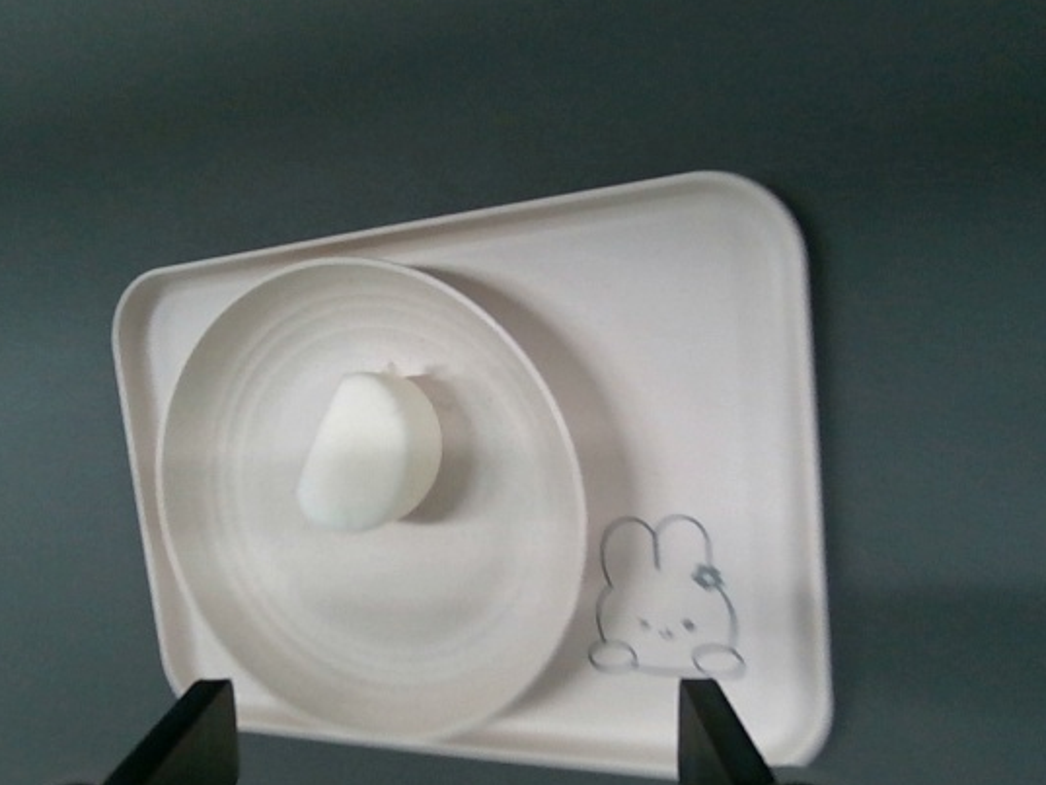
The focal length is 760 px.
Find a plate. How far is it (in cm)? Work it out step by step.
Pixel: (406, 630)
Edges: (207, 331), (543, 667)
Size in the image = √((543 - 207)² + (667 - 331)²) = 475 px
Actual size ≈ 20.0 cm
Distance from the camera = focal length × actual size / size in the image = 760 × 20.0 / 475 = 32.0 cm
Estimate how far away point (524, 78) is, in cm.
27.9
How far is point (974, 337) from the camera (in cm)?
24.1
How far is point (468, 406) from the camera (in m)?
0.304
